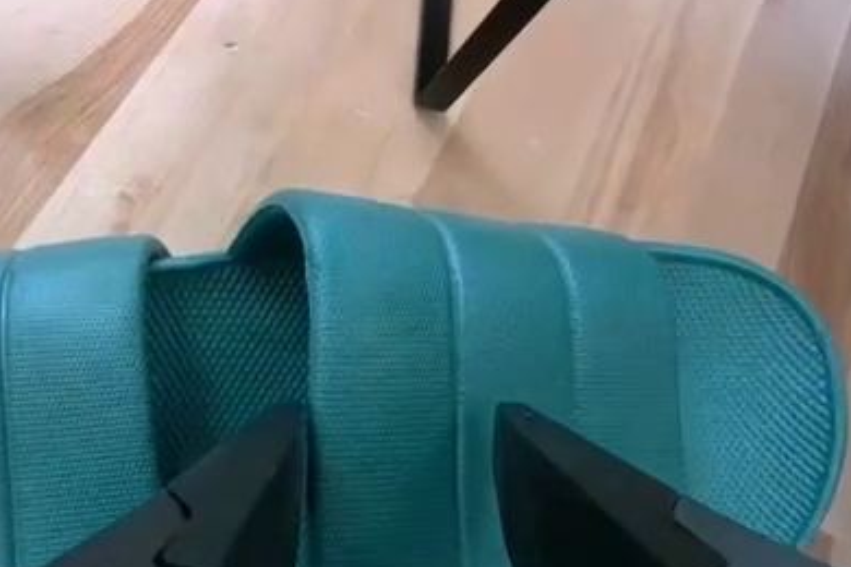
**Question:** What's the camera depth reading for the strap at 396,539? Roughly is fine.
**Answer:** I'd say 0.11 meters.

